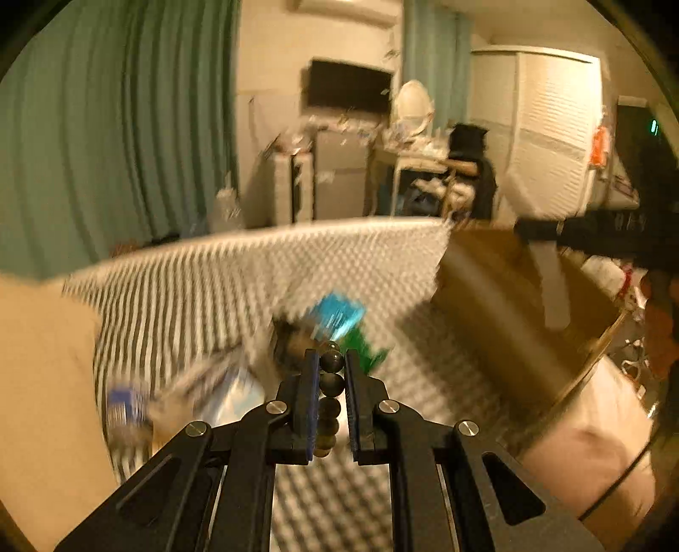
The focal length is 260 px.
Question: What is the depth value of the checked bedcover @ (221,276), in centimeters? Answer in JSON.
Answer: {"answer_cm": 47.1}

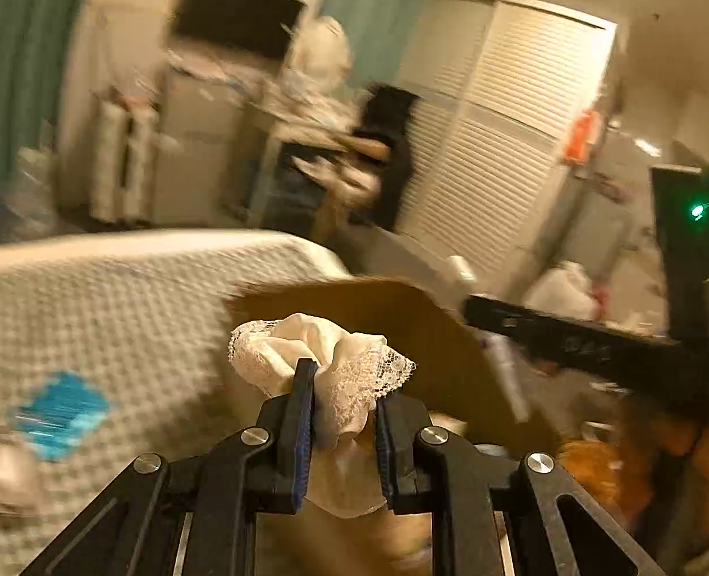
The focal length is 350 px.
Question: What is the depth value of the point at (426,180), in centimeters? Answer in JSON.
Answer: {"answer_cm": 237.4}

